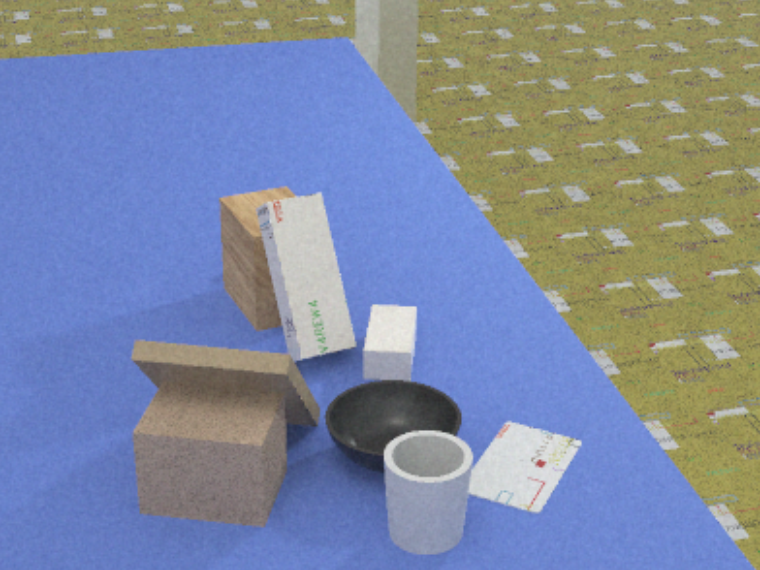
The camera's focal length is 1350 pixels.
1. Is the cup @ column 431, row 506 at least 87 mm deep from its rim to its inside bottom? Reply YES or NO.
NO
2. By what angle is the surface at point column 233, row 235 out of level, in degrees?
About 90°
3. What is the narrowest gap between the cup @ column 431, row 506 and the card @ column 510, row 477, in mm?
About 23 mm
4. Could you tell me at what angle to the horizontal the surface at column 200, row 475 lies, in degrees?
About 90°
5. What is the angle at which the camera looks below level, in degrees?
About 28°
